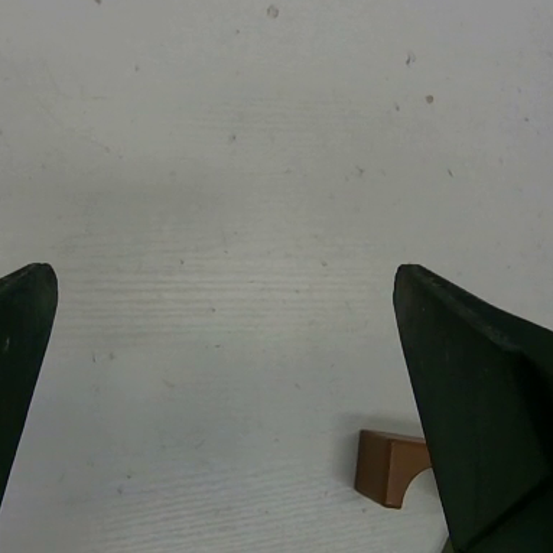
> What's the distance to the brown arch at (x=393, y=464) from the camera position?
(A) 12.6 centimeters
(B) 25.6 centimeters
B
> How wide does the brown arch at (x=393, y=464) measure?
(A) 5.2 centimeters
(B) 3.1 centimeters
B
